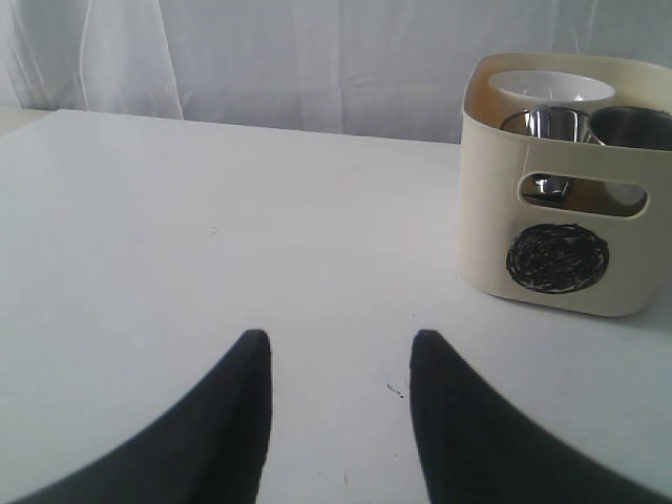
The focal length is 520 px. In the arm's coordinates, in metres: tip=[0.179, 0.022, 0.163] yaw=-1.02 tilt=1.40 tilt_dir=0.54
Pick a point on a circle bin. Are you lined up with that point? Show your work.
Circle bin: at (567, 189)
Going straight down, the gripper lands: below the picture
Error right in the picture ≈ 0.219 m
Error up in the picture ≈ 0.345 m
Picture right, in the arm's axes = (cos(yaw), sin(yaw)) = (cos(-1.02), sin(-1.02)) = (0.523, -0.852)
Picture up, in the arm's axes = (-sin(yaw), cos(yaw)) = (0.852, 0.523)
Move = error right × picture right + error up × picture up = 0.219 × (0.523, -0.852) + 0.345 × (0.852, 0.523) = (0.408, -0.006) m
New position = tip + move = (0.179, 0.022) + (0.408, -0.006) = (0.587, 0.016) m
Distance to move = √(0.408² + (-0.006)²) = 0.408 m
Lined up (within 0.02 m)? 0.408 ≥ 0.02, so no
